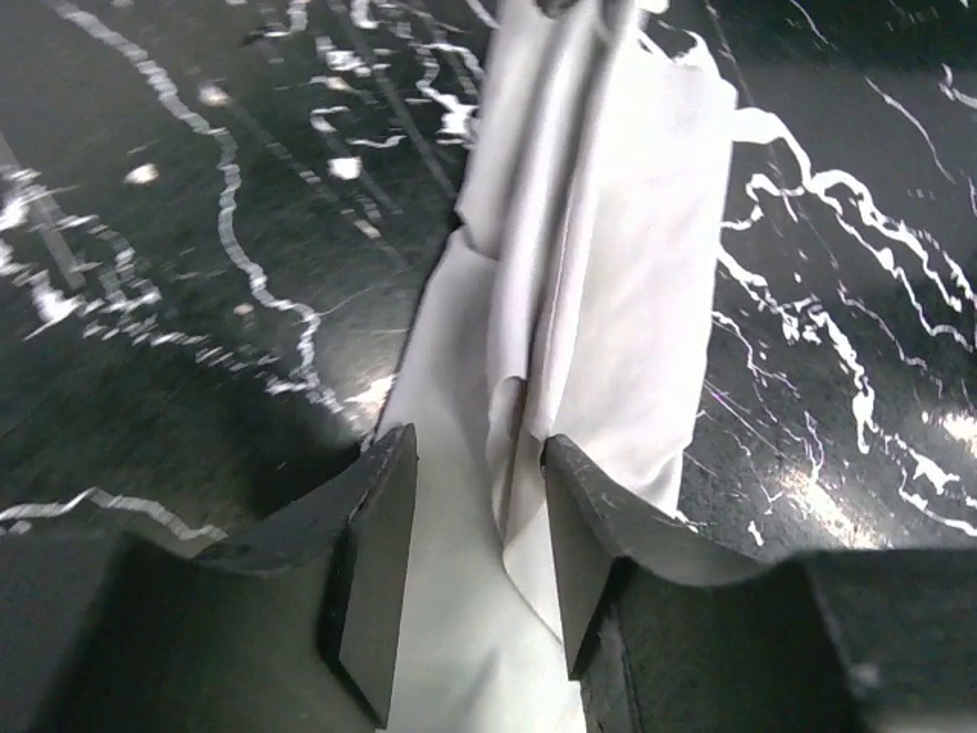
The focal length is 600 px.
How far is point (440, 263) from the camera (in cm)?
16.4
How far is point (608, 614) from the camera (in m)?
0.071
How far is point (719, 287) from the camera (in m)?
0.193
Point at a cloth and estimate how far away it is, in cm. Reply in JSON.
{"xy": [565, 313], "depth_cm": 15.4}
